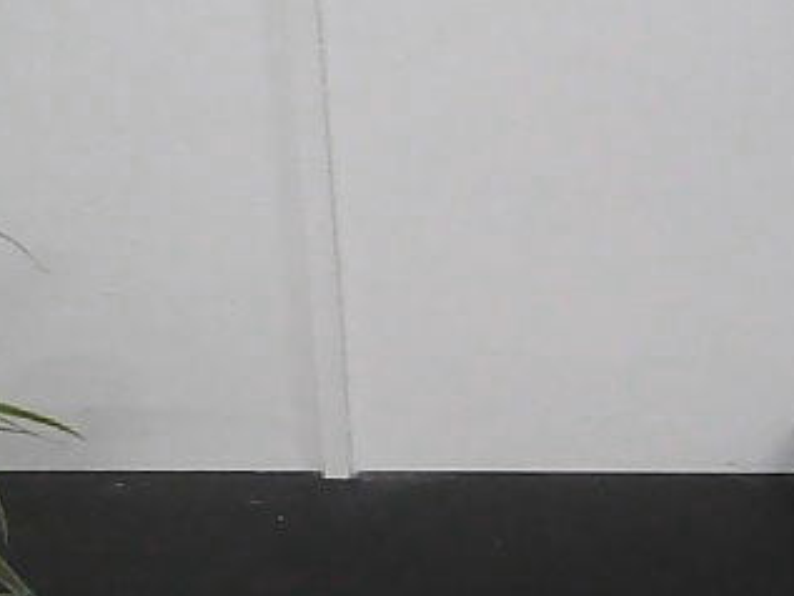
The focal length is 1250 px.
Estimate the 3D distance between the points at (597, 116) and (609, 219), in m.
0.085
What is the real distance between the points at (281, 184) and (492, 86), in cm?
18.9
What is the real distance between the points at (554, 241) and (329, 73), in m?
0.225
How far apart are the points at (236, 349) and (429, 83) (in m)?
0.285
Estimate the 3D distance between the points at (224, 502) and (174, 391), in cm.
10.9
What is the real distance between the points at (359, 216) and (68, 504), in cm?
36.8
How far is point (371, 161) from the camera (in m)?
1.014
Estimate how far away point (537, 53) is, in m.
0.978
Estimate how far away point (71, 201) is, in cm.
104.1
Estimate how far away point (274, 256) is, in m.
1.050
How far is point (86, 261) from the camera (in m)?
1.059
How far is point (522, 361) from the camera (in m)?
1.092
